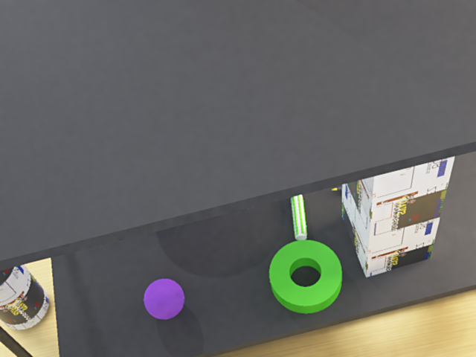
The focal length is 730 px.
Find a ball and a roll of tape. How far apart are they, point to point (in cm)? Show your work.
Ball: pixel (163, 299), depth ~ 70.3 cm
Roll of tape: pixel (309, 294), depth ~ 70.8 cm
Gap in the image plane ~ 14.1 cm
Depth gap = 70.8 - 70.3 = 0.5 cm
Total distance = sqrt(gap in the image plane**2 + depth gap**2) = sqrt(14.1**2 + 0.5**2) = 14.1 cm
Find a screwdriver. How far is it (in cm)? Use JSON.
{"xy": [299, 218], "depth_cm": 76.3}
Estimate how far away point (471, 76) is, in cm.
52.3
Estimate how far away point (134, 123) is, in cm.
53.6
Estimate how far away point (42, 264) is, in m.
0.796
